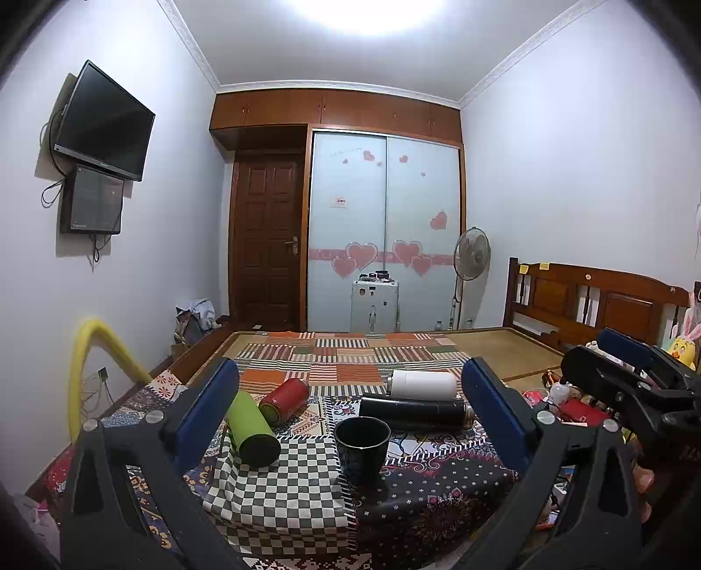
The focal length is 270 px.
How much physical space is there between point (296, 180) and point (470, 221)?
1.909 m

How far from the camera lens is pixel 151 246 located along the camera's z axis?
1.425 metres

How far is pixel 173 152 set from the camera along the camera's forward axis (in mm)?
1528

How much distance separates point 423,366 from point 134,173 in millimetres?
1820

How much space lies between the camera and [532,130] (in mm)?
1351

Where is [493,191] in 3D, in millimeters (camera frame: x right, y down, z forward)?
(1206, -768, 1956)

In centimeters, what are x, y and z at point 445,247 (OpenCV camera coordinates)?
(91.4, -33.7, 248.0)

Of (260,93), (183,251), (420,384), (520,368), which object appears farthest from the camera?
(260,93)

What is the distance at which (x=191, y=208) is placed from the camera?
2019mm

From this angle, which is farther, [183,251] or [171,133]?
[183,251]

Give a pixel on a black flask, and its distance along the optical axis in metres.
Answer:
(414, 412), 0.418 metres

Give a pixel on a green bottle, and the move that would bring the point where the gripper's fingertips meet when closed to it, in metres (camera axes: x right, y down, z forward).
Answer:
(251,422), offset (-0.151, 0.179, 0.221)

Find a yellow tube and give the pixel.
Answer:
(77, 365)

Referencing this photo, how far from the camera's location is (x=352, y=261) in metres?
2.426

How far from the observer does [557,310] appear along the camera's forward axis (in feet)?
4.136

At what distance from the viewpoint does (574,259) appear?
45.24 inches

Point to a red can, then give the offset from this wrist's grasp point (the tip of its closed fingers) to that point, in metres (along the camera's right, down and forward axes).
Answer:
(284,399), offset (-0.124, 0.183, 0.326)

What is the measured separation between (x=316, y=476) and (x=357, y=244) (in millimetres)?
2193

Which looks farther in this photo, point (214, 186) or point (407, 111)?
point (214, 186)

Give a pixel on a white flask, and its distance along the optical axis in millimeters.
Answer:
[423,379], 491 millimeters

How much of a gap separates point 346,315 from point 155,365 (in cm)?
168.6

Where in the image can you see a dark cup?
(362, 447)

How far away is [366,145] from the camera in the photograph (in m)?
2.310
